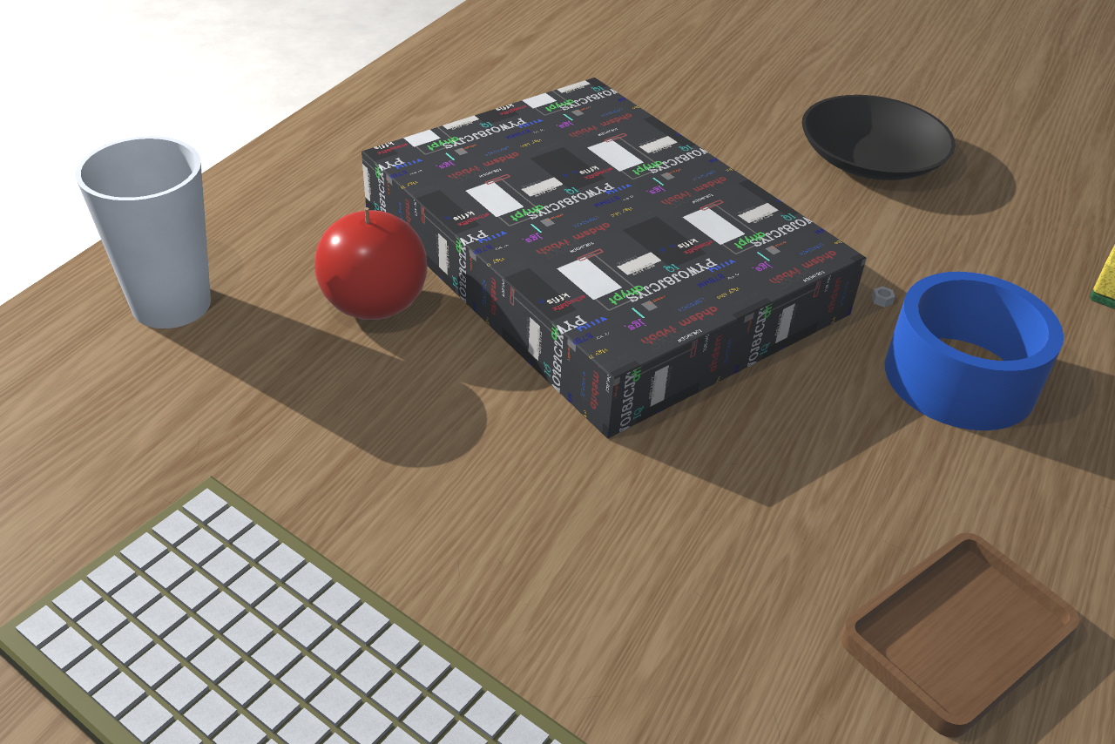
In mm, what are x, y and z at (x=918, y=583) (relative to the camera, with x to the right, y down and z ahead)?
(186, 109, 574)

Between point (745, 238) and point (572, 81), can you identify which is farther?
point (572, 81)

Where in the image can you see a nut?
(883,296)

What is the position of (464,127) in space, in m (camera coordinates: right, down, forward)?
(-0.067, -0.176, 0.804)

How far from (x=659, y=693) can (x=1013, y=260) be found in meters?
0.453

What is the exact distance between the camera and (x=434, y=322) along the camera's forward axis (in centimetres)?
71.6

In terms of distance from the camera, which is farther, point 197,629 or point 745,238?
point 745,238

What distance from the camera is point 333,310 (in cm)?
72.0

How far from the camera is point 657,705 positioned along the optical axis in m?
0.518

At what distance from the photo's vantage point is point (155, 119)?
2159 millimetres

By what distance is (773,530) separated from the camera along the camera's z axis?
1.967 ft

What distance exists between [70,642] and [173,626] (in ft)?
0.148

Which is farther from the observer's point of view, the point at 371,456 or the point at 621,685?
the point at 371,456

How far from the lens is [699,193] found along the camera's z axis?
0.754 meters

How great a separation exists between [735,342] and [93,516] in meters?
0.372

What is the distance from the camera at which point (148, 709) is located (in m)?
0.486

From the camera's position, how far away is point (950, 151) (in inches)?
33.77

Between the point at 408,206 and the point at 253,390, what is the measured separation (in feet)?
0.554
